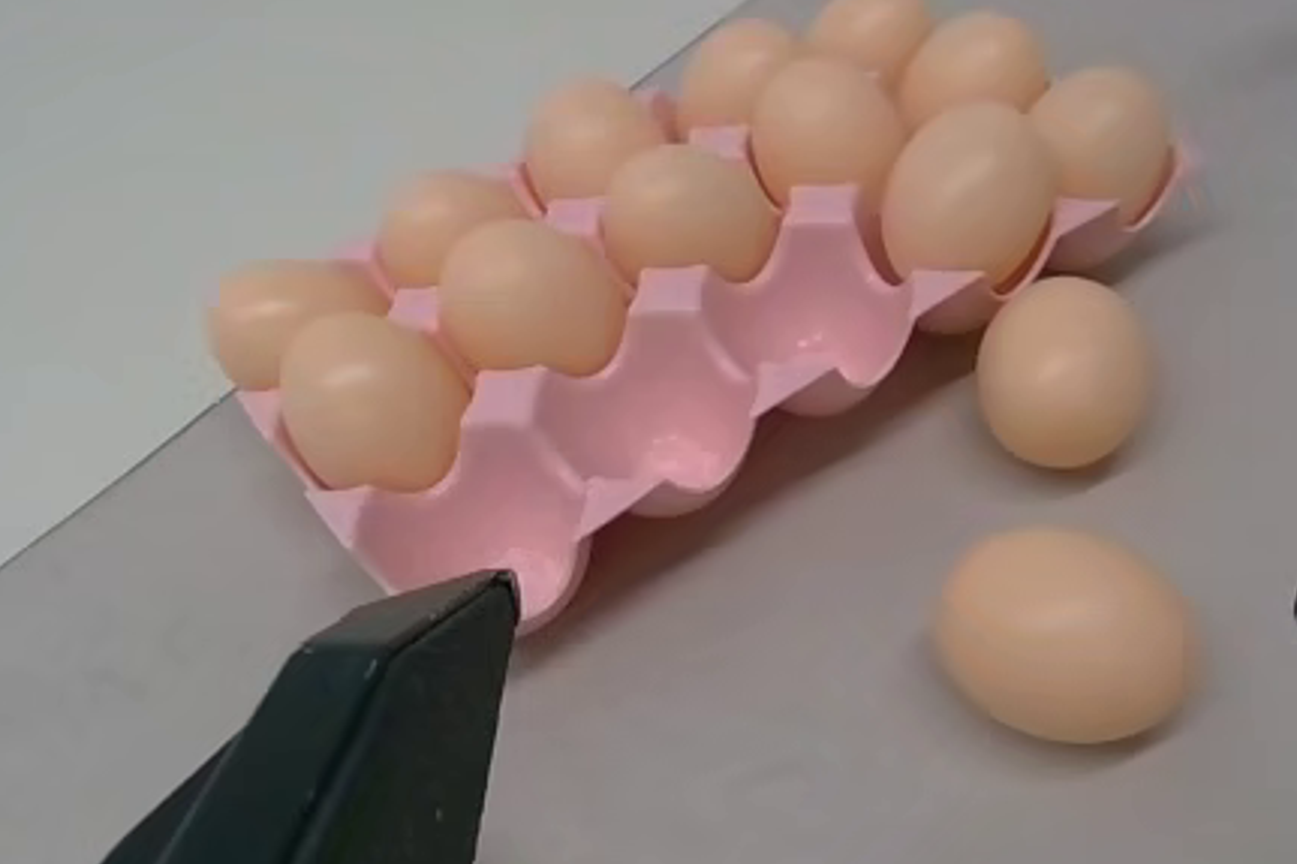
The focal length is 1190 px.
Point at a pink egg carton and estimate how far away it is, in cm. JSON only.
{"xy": [567, 456], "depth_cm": 25.8}
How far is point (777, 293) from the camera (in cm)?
28.2
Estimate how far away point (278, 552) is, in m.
0.281
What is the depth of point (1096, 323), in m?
0.252
